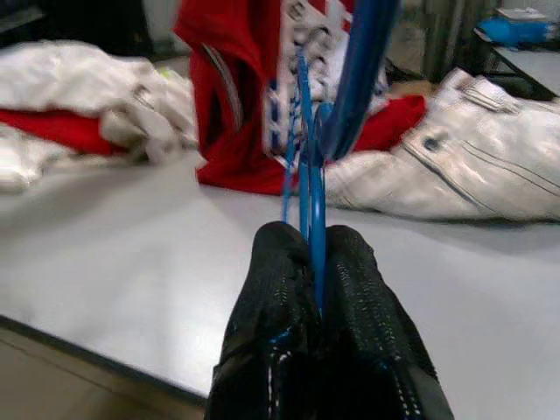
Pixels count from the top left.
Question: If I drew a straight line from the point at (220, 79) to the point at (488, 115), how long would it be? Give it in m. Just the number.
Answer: 0.253

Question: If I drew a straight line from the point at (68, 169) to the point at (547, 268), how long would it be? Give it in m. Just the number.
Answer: 0.546

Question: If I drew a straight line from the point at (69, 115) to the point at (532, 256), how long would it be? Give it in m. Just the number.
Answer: 0.572

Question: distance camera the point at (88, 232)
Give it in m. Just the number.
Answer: 0.346

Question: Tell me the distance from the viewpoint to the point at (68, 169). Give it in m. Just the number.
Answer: 0.481

